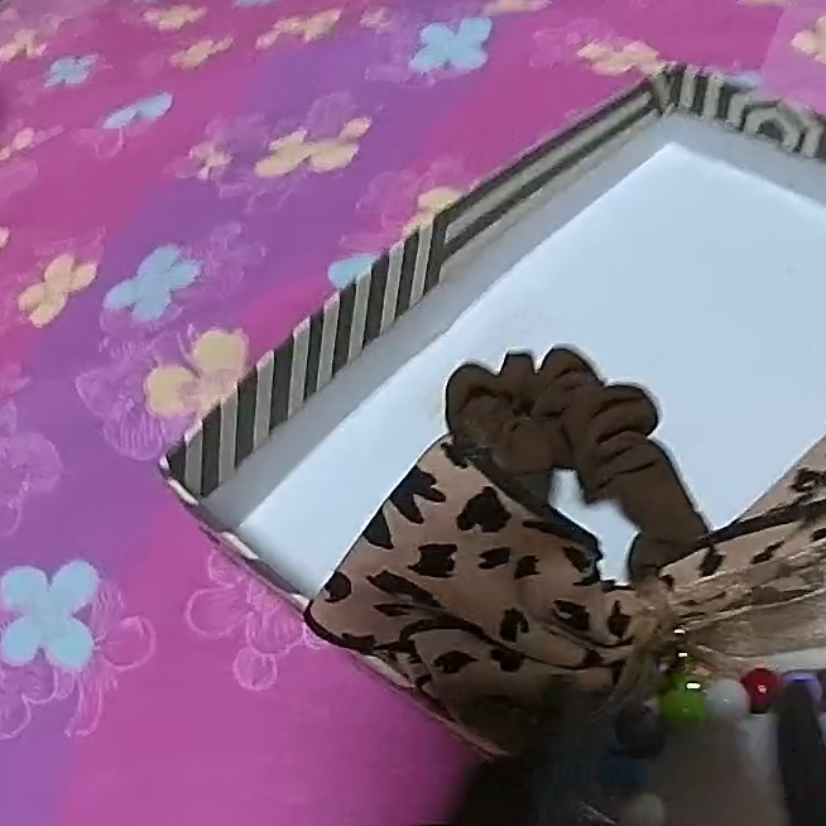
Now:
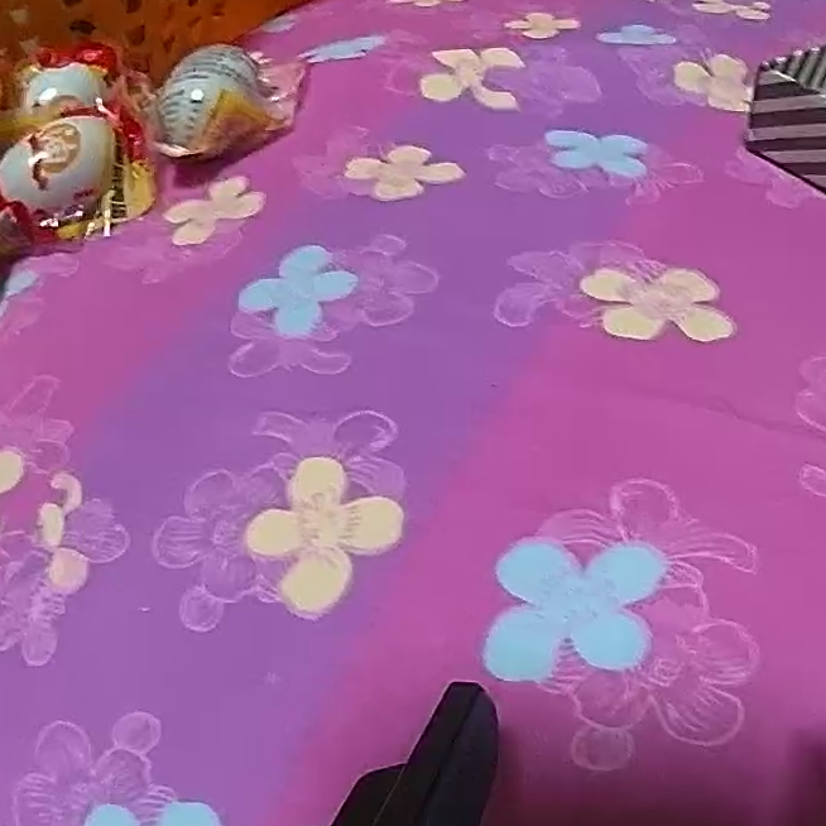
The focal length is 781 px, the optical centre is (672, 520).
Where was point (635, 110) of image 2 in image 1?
[98, 493]
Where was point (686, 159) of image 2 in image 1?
[139, 607]
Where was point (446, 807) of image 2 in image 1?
on the gripper
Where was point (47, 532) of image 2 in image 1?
out of view
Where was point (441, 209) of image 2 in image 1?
out of view
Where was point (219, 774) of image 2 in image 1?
out of view
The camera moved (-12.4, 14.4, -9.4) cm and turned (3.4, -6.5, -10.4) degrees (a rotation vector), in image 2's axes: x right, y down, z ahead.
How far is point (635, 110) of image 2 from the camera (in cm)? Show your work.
In image 1: (98, 493)
Lens distortion: too large to triangulate
Depth: about 28.9 cm
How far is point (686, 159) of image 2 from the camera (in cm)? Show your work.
In image 1: (139, 607)
Lens distortion: too large to triangulate
Depth: about 27.1 cm
